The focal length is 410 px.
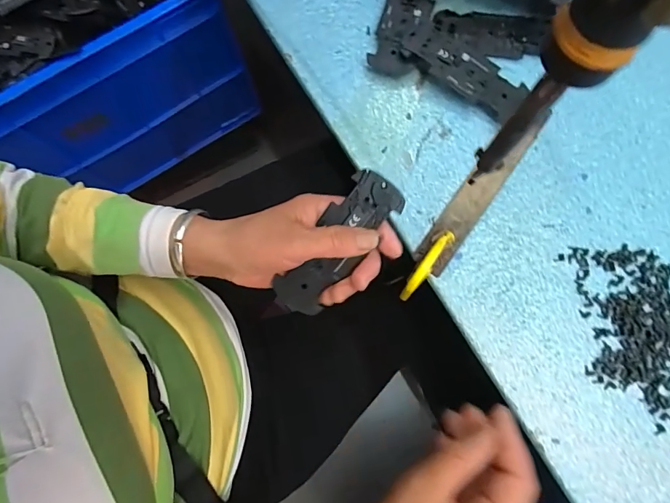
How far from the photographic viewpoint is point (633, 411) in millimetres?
322

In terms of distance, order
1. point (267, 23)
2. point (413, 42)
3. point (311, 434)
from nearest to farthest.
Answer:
point (413, 42) < point (267, 23) < point (311, 434)

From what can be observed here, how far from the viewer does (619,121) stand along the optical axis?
0.374m

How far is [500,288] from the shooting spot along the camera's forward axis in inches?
13.70

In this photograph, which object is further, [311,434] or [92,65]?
[92,65]

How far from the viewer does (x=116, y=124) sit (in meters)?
0.709

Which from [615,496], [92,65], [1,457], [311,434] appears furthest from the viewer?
[92,65]

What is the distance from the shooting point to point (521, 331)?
340 mm

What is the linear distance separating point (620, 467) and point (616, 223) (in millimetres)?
194

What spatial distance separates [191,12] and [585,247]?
605 mm

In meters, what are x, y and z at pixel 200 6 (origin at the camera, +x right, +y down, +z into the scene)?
(-0.198, -0.360, 0.603)

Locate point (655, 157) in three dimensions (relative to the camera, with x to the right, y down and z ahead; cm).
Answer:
(28.9, -8.5, 36.6)

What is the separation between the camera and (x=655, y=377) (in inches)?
12.85

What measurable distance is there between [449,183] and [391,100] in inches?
3.83

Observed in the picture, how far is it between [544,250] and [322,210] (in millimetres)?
196

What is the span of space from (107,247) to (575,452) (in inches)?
15.58

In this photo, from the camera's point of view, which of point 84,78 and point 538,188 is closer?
point 538,188

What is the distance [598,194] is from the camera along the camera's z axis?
0.360 m

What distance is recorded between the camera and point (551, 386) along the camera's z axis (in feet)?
1.084

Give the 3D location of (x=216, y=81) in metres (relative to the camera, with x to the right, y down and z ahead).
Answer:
(-0.215, -0.310, 0.747)

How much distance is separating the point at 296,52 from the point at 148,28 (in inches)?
12.61

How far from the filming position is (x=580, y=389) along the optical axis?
1.078 feet

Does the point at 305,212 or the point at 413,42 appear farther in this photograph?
the point at 413,42
